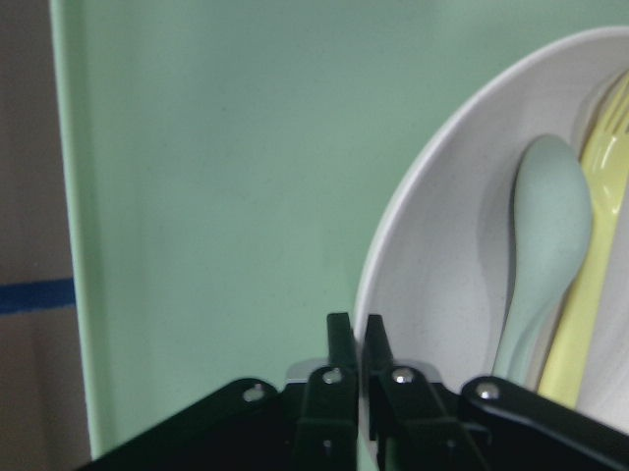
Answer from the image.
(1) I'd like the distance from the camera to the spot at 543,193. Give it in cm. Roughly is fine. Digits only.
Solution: 16
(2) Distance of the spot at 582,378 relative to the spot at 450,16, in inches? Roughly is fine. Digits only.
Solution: 7
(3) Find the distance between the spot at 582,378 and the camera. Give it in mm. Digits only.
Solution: 211
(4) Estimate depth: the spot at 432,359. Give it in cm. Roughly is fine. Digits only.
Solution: 17
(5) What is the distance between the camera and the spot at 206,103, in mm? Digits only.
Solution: 164
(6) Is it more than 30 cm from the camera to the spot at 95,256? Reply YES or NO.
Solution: NO
